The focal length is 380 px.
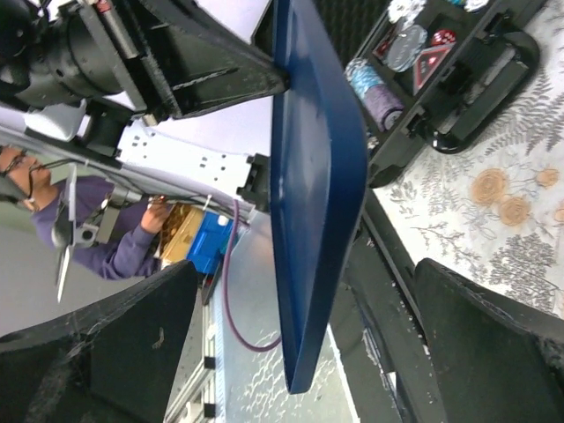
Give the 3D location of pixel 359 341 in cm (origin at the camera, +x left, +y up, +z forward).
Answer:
(-9.4, -15.8, 45.6)

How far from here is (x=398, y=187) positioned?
48.9 centimetres

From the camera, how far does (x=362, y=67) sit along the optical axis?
0.547 m

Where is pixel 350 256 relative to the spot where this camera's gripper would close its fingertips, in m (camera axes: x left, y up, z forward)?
(-0.086, -0.043, 0.378)

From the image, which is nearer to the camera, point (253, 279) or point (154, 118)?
point (154, 118)

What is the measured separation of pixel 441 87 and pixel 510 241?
0.613 ft

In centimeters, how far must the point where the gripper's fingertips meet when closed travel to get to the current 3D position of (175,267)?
4.9

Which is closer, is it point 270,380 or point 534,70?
point 534,70

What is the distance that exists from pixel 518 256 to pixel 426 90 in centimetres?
20.6

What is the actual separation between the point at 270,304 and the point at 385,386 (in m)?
0.324

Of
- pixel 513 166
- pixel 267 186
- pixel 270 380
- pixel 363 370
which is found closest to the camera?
pixel 513 166

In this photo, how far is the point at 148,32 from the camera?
0.249 metres

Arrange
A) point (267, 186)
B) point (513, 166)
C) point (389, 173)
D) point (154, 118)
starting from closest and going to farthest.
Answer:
point (154, 118) → point (513, 166) → point (389, 173) → point (267, 186)

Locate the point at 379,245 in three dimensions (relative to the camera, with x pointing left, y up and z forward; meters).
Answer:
(-0.127, -0.044, 0.488)

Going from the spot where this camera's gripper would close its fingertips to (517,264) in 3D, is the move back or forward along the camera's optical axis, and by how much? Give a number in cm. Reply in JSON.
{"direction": "forward", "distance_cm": 16.4}

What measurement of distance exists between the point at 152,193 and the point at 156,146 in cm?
31.6

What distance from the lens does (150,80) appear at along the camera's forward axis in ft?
0.900

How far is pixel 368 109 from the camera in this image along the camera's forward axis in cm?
49.5

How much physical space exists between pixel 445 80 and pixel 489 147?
0.284 ft

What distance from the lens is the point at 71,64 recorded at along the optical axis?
0.267 m

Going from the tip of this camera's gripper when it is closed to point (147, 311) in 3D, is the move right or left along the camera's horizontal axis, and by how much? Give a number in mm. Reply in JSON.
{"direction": "left", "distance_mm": 43}

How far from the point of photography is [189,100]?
284mm

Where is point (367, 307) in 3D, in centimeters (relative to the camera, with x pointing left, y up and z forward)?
(-10.6, -11.9, 46.2)

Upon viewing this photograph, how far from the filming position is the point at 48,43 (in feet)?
0.869

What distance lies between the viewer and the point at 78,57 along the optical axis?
264 millimetres

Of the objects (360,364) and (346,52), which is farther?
(346,52)

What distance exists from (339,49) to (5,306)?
189.6 cm
